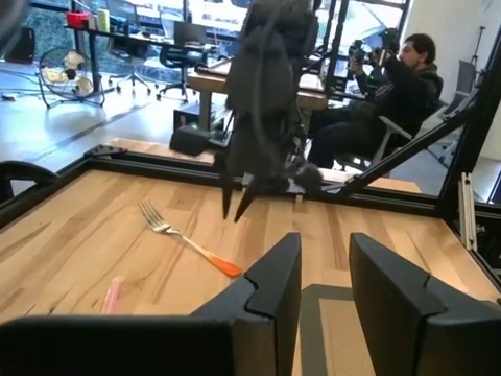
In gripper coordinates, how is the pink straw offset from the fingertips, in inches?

Left by 9.0 inches, down by 7.6 inches, forward by 9.5 inches.

